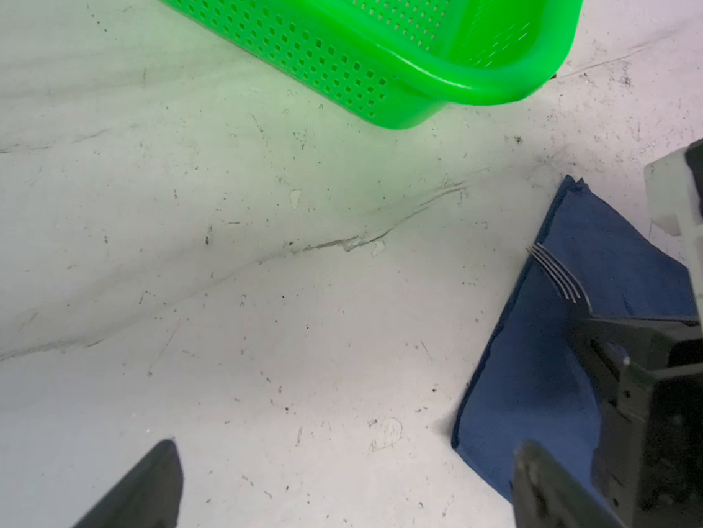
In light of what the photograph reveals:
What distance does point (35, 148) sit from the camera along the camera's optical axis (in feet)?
0.688

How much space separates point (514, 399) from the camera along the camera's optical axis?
24.6 cm

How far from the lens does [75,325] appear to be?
199 millimetres

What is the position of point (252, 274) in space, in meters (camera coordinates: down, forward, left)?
(0.005, 0.225, 0.052)

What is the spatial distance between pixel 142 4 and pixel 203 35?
39mm

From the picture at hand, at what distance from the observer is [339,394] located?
0.734 feet

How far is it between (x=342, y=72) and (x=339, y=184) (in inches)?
2.37

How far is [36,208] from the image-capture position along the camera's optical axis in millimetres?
204

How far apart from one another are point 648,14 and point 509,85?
1.064ft

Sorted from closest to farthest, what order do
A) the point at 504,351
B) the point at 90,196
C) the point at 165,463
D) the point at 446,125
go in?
the point at 165,463 < the point at 90,196 < the point at 504,351 < the point at 446,125

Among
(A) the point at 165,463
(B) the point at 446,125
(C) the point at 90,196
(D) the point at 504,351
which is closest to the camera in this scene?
(A) the point at 165,463

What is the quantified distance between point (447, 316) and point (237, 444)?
0.129 metres

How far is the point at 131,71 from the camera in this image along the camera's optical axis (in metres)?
0.231

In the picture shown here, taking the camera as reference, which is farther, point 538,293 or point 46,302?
point 538,293

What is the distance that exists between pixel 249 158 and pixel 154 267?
2.98 inches

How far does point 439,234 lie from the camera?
0.261m

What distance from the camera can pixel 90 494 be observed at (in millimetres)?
187

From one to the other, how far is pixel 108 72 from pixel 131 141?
0.138ft

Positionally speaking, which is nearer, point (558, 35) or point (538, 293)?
point (558, 35)

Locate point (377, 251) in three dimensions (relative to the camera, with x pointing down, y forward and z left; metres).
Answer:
(-0.007, 0.247, -0.015)

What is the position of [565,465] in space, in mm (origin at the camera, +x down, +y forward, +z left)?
(105, 246, -121)

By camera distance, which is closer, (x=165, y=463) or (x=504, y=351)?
(x=165, y=463)

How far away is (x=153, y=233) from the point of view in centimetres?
21.6
